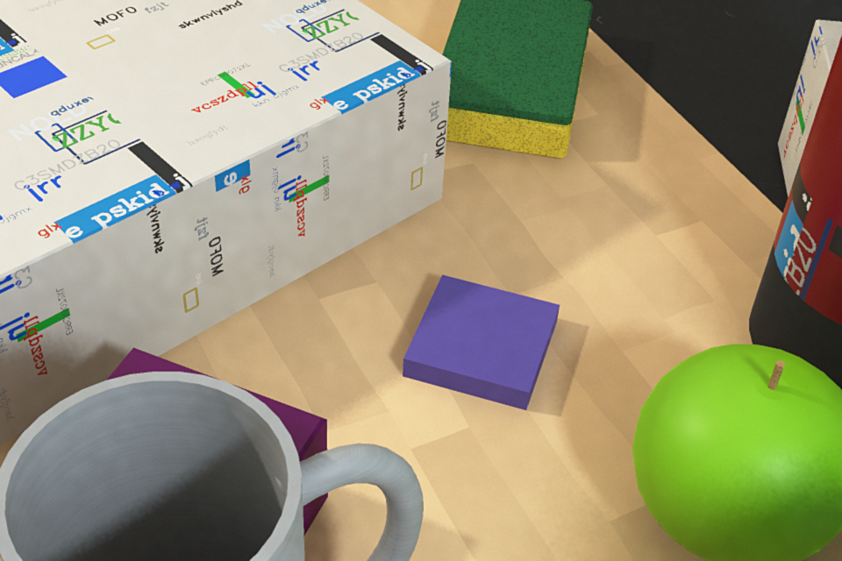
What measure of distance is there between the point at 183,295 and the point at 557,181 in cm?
17.8

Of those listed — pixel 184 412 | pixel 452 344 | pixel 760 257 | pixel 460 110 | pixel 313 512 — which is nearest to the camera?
pixel 184 412

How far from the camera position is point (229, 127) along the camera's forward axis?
43.1 centimetres

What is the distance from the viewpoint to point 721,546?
0.36 m

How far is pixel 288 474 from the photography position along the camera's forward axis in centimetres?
27.7

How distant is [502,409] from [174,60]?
0.589ft

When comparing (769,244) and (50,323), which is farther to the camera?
(769,244)

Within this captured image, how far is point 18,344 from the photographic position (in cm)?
39.3

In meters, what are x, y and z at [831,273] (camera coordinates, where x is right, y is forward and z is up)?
(0.137, 0.409, 0.002)

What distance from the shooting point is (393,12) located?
622 mm

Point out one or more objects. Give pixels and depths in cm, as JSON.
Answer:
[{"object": "tile", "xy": [481, 342], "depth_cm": 44.5}]

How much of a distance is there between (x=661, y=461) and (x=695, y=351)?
0.340 ft

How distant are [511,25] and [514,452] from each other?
0.767 ft

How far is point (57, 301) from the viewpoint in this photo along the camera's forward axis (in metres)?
0.40

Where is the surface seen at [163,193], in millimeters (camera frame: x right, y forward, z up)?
(-85, 404, 29)

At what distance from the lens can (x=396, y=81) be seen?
456mm

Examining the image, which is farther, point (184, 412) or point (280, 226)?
point (280, 226)

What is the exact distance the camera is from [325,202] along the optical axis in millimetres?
463
